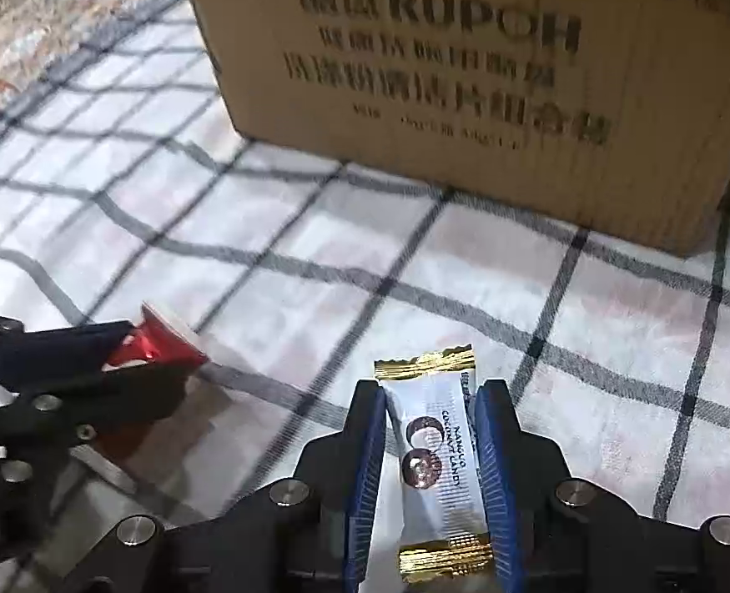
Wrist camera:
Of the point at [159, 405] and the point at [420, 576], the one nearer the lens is the point at [420, 576].
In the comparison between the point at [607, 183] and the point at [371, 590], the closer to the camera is the point at [371, 590].
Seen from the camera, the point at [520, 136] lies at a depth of 17.6 cm.
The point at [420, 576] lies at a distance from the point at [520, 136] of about 14.9 cm.
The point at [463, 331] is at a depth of 18.2 cm.
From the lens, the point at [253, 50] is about 20.4 cm away.
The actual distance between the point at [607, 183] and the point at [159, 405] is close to 17.2 cm.
